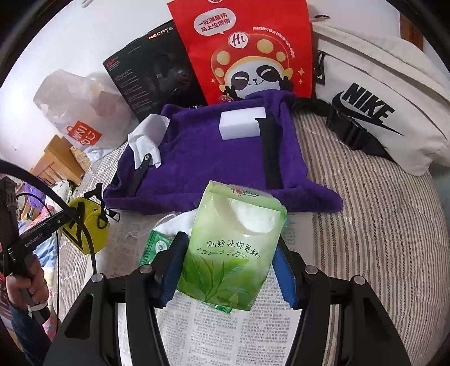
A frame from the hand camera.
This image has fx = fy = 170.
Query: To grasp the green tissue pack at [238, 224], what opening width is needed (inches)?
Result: About 2.0 in across.
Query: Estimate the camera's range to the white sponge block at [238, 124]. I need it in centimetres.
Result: 26.8 cm from the camera.
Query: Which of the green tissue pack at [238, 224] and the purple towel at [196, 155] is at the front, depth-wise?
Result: The green tissue pack, by the look of it.
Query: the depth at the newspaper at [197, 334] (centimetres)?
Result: Somewhere near 14.9 cm.
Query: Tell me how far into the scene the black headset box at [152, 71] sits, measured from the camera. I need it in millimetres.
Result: Roughly 284 mm.
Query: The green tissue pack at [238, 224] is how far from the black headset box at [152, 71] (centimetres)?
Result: Roughly 37.6 cm.
